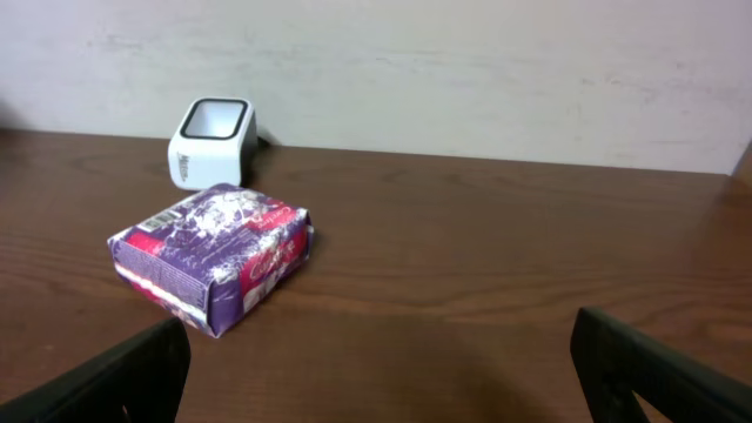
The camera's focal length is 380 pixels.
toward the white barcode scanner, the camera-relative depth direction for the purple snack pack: farther
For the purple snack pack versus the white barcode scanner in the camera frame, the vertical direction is down.
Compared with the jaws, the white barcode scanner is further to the left in the image.
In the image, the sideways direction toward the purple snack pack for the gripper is left.
